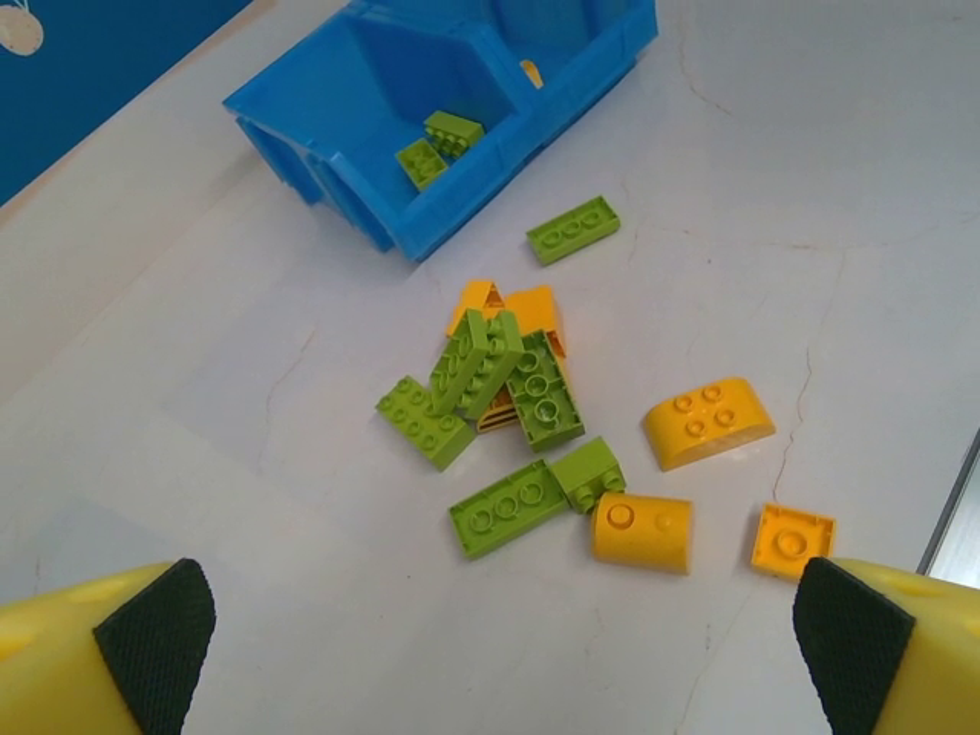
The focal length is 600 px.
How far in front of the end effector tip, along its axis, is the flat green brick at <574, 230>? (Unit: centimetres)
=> 37.1 centimetres
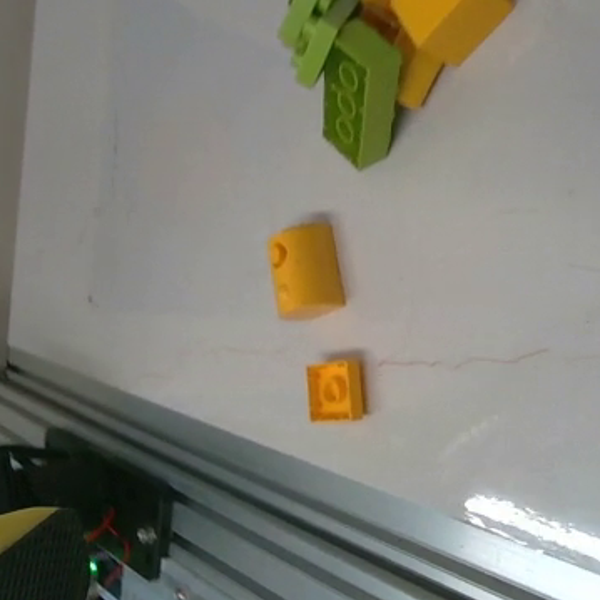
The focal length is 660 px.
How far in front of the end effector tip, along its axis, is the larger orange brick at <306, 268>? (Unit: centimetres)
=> 25.1 centimetres
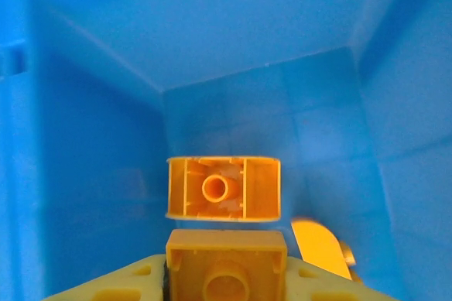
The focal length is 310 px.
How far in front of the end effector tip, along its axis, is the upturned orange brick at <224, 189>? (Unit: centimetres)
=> 6.5 centimetres
